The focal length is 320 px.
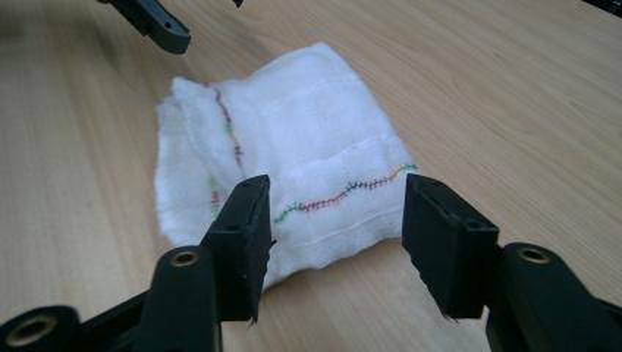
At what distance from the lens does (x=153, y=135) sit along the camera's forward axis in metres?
0.212

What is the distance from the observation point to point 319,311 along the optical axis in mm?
152

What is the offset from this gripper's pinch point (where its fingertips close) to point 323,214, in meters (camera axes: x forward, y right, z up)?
(0.049, -0.002, -0.013)

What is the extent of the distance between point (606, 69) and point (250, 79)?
0.318 meters

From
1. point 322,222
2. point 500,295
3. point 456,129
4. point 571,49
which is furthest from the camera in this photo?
point 571,49

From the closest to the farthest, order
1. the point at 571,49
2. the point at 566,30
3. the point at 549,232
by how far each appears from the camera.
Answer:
the point at 549,232
the point at 571,49
the point at 566,30

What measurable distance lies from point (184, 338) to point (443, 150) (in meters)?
0.206

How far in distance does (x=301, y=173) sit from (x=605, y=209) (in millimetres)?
189

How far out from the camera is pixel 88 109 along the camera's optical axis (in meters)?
0.224

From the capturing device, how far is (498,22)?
0.328m

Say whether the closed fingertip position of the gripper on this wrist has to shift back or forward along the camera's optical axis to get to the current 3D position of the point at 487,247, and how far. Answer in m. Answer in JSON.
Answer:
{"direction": "back", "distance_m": 0.043}

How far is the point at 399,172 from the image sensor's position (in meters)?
0.169

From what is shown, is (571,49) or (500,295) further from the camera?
(571,49)

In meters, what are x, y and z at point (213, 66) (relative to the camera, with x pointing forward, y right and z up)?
(0.259, -0.079, 0.089)

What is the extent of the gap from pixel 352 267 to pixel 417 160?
88mm

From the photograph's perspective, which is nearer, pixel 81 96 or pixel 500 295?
pixel 500 295

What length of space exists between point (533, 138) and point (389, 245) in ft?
0.478

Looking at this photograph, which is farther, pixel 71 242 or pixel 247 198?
pixel 71 242

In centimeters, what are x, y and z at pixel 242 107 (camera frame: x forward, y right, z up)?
(19.3, -4.1, 4.1)

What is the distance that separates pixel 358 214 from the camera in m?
0.162

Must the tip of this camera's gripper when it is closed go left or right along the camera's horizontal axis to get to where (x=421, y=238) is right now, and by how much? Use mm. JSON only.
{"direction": "right", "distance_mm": 22}

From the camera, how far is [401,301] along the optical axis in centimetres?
15.7

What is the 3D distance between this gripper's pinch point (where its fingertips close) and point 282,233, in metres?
0.053

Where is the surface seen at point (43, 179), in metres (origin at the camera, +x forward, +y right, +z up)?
(0.188, -0.159, -0.002)

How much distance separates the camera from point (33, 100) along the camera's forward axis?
22.7cm

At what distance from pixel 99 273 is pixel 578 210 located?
273mm

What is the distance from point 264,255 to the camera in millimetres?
89
